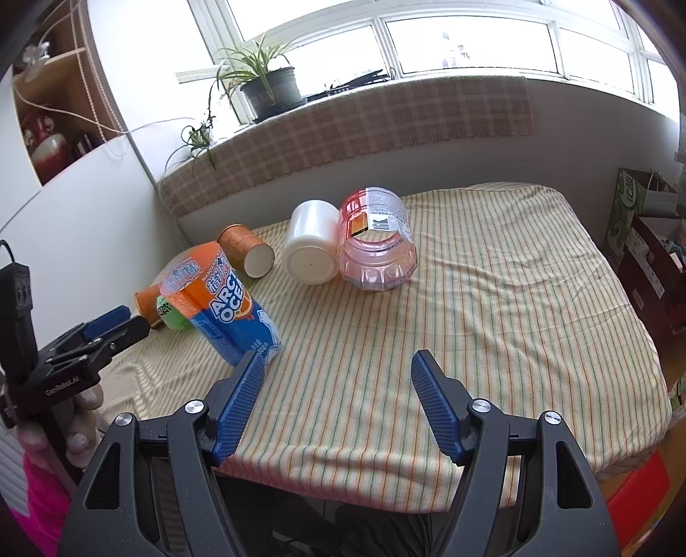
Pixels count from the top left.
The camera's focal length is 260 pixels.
Tell me the distance from the viewpoint to the surface at column 336, row 488. Answer in cm. A rough figure will do. Say it as you would aloud.
fifteen centimetres
Can you tell how far the surface at column 385, row 239 is from the camera in cm? A rough figure will do. Say it as you would aloud.
twenty-four centimetres
What distance separates the table at column 493, row 325 from the white cup at column 311, row 246 in cm? A rough figure will do. Say it as you would aloud.
twenty centimetres
How do the table at column 493, row 325 and the surface at column 200, row 350 compare, which is closer to the camera?
the table at column 493, row 325
Can you tell how far the white cup at column 311, row 246 is from the camera in cm? A rough figure will do. Say it as you would aloud.
twenty-eight centimetres
Tell me how far it is between the surface at column 456, row 376 and the surface at column 407, row 444. Answer in cm. A rough figure will do. Say it as you would aloud.
seven centimetres
